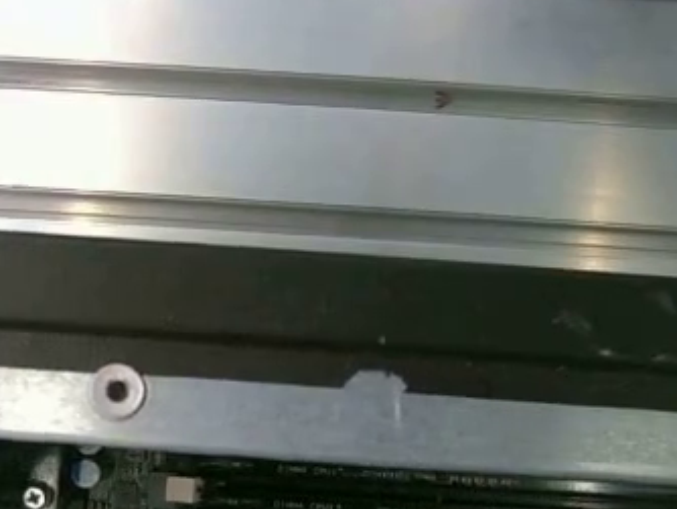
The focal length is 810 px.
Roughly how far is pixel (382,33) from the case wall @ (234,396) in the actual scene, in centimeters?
20.7 centimeters

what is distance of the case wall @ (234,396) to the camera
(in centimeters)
7.0 centimeters

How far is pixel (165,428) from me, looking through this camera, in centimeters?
6.9 centimeters

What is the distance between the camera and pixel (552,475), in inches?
2.8 inches

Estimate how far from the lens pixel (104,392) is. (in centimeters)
6.9 centimeters

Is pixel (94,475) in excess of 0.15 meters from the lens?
yes

